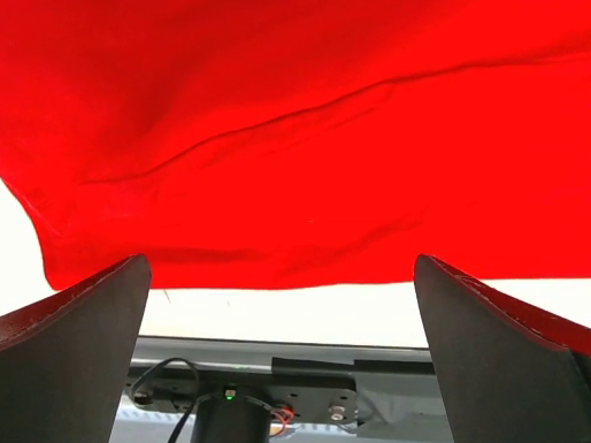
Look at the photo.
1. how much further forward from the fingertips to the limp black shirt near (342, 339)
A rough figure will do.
Not in view
